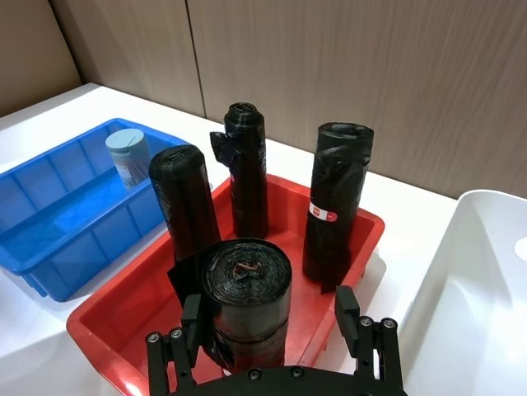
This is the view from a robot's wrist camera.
How far into the scene is the black roll seen at x=341, y=162, counting from the camera? Use m.
0.256 m
Edge to edge, how wide is the black roll seen at x=341, y=162? Use m.
0.042 m
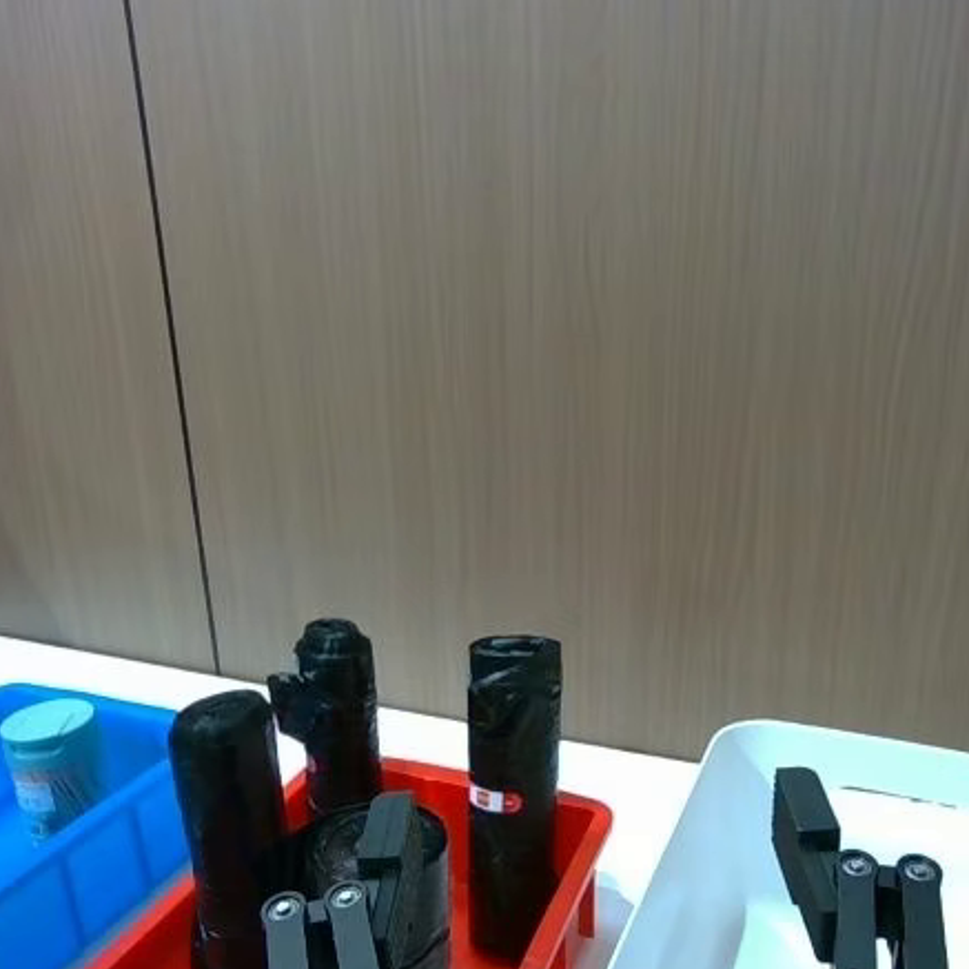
How far into the scene is the black roll seen at x=515, y=692, counting from the camera? Use m.
0.410 m
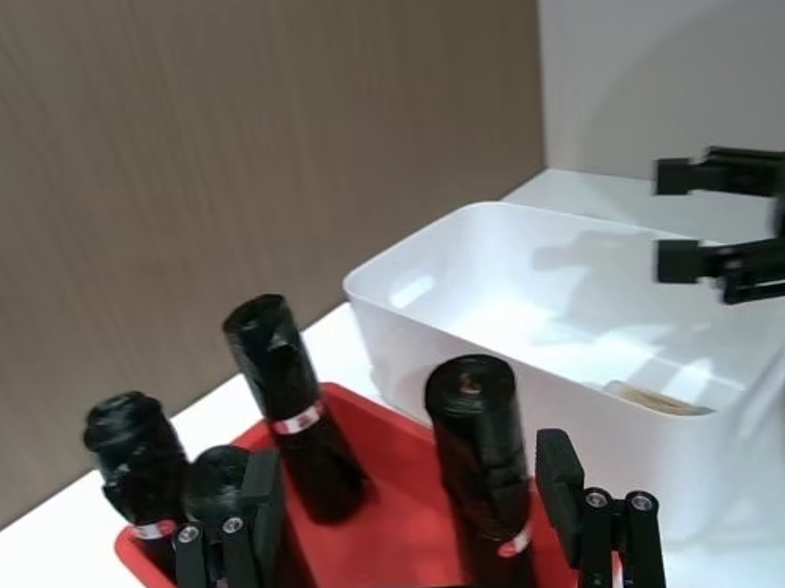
How far into the scene is the black roll seen at x=260, y=327, counting from the camera? Use m.
0.369 m
